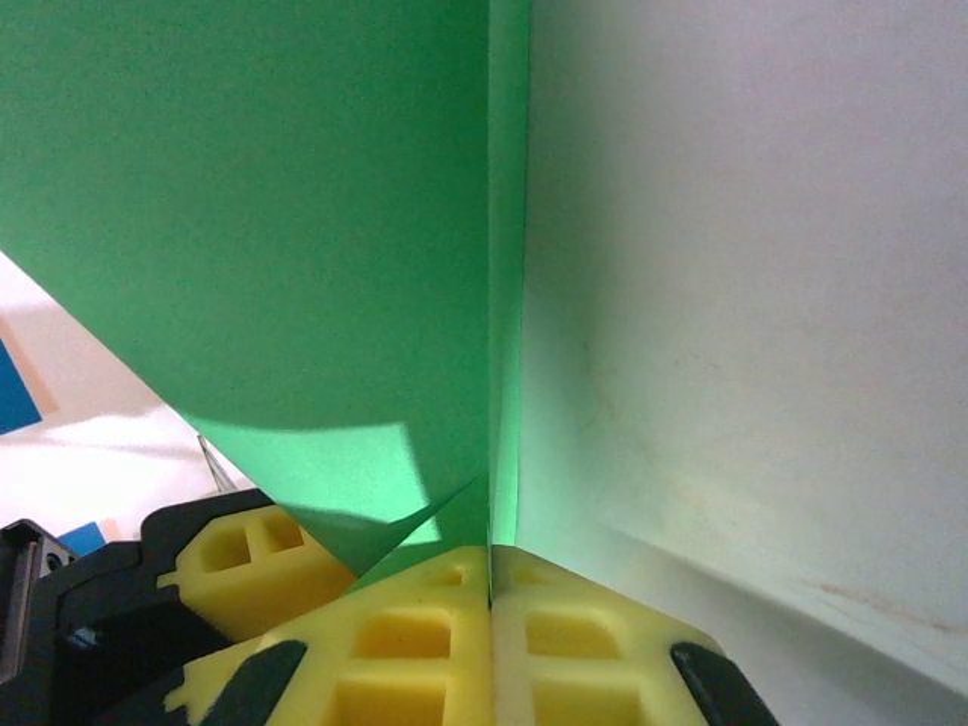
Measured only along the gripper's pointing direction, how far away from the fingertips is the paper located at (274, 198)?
Around 1.7 cm to go.
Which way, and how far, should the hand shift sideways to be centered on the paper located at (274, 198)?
Maybe 3.1 cm to the left.
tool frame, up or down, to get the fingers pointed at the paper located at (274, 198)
It's up in the gripper's frame.
